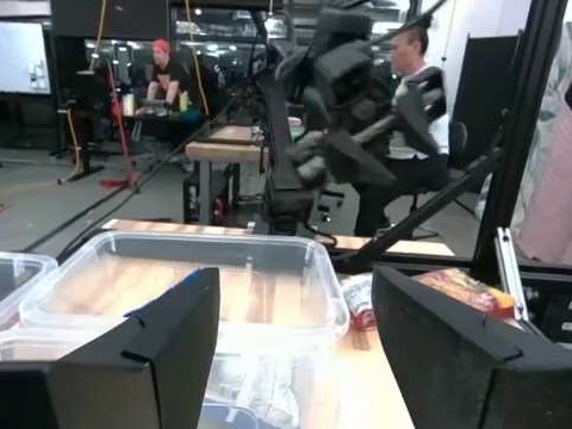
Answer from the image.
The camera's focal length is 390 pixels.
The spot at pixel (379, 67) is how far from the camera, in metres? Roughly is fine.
about 0.41 metres
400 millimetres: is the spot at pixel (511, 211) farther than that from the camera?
yes
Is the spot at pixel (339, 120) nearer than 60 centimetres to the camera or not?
yes
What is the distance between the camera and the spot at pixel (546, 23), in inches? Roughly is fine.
about 23 inches
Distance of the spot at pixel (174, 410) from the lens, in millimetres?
about 68 millimetres
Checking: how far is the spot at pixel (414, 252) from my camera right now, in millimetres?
about 836 millimetres
